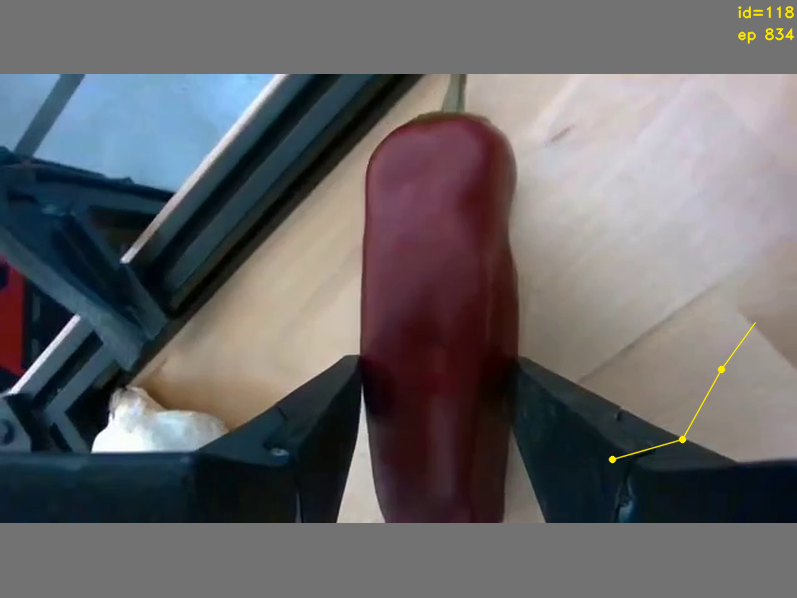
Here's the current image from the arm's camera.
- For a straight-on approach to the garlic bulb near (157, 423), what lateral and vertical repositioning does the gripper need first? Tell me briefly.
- Move 87mm to the left and 23mm down to align with the garlic bulb near (157, 423).
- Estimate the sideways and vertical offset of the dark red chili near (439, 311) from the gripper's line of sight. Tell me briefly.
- 1mm to the left and 20mm up, roughly.
